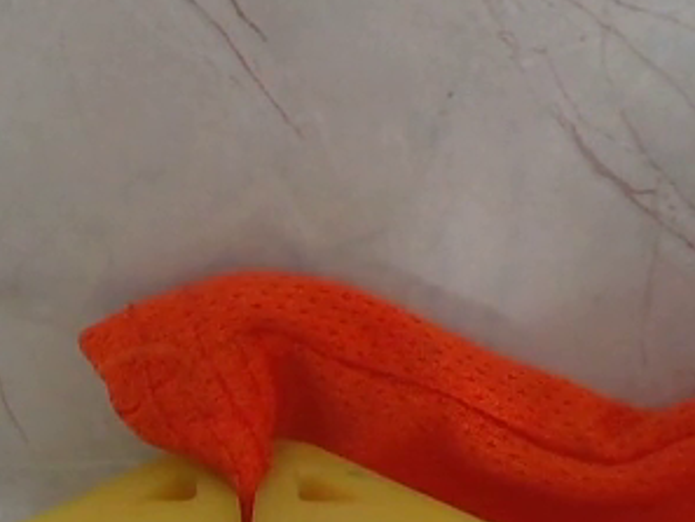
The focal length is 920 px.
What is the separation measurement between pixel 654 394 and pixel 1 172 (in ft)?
0.232

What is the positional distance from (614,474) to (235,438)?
38 millimetres

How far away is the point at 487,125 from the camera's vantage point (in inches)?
3.52

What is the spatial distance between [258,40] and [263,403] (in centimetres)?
3.3

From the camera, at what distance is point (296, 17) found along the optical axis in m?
0.082

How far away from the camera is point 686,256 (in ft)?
0.322

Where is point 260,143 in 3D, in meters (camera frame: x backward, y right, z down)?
(-0.086, -0.008, -0.011)

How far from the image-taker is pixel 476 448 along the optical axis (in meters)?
0.093

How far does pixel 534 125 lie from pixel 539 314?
0.065ft

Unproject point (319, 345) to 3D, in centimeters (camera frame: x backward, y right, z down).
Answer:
(-8.7, -0.3, 0.8)

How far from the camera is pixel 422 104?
0.087m

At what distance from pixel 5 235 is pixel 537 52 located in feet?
0.174

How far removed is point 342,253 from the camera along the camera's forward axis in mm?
91

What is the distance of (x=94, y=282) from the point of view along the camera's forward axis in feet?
0.286

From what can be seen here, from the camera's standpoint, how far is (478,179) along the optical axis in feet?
0.299

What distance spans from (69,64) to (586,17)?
4.9 cm

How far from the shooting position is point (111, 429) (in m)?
0.093

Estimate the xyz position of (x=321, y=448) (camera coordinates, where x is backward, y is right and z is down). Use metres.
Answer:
(-0.095, -0.003, 0.018)
